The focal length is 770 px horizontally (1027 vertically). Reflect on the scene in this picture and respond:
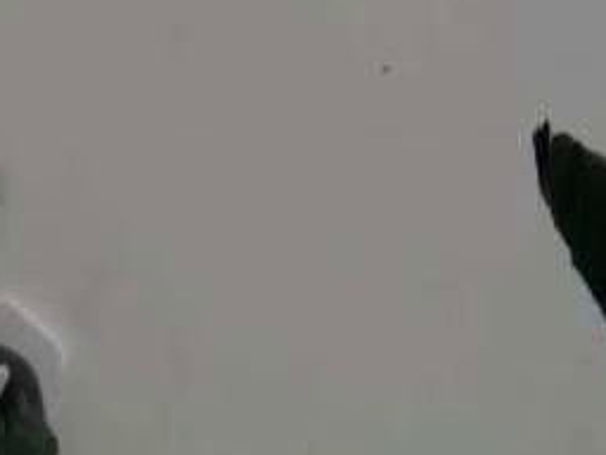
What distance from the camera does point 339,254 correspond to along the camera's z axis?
1.572 feet

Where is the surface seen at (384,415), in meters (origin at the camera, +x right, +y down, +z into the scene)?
(0.044, 0.081, 0.474)

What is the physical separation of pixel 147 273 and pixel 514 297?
225mm

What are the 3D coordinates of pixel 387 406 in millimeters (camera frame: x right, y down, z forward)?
(45, 77, 476)

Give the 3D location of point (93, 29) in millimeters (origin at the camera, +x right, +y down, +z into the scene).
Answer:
(-127, -90, 449)

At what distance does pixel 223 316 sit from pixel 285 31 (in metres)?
0.140

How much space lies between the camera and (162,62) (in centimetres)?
46.0

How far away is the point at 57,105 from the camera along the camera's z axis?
1.433ft

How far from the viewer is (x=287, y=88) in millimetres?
483

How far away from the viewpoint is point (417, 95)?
0.510 metres

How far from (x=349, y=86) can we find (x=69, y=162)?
7.02 inches

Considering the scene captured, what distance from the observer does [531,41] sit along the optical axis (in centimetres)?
54.0

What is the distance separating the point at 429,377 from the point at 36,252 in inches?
9.33

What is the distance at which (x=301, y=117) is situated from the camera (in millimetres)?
484

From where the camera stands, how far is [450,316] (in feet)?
1.626

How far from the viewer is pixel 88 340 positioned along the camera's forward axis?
0.425 meters

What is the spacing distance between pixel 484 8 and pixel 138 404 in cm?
29.5

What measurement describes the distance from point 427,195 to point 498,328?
0.072 m
